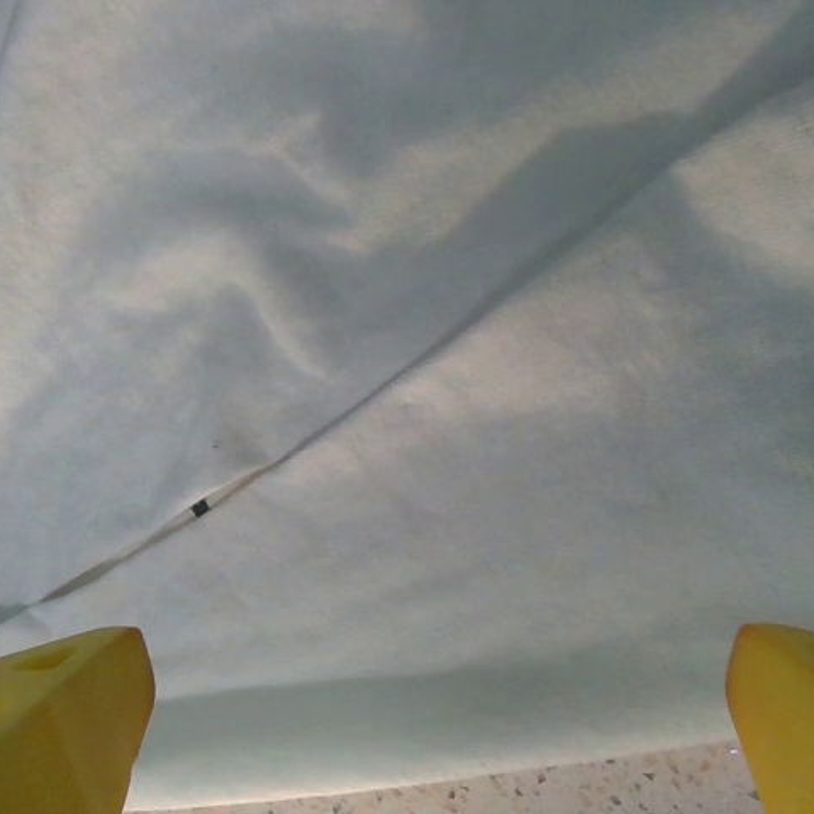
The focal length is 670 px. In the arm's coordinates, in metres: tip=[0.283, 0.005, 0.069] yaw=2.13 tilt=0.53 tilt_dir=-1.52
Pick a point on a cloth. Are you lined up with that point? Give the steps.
Cloth: at (536, 331)
Going straight down, the gripper lands at: (560, 521)
Gap right in the picture ≈ -0.006 m
Gap up in the picture ≈ 0.041 m
Picture right, in the arm's axes = (cos(yaw), sin(yaw)) = (cos(2.13), sin(2.13)) = (-0.531, 0.848)
Picture up, in the arm's axes = (-sin(yaw), cos(yaw)) = (-0.848, -0.531)
Move = gap right × picture right + gap up × picture up = -0.006 × (-0.531, 0.848) + 0.041 × (-0.848, -0.531) = (-0.032, -0.027) m
Goal = tip + move = (0.283, 0.005) + (-0.032, -0.027) = (0.251, -0.022) m
Distance to move = √((-0.032)² + (-0.027)²) = 0.042 m
Lined up (within 0.02 m)? 0.042 ≥ 0.02, so no
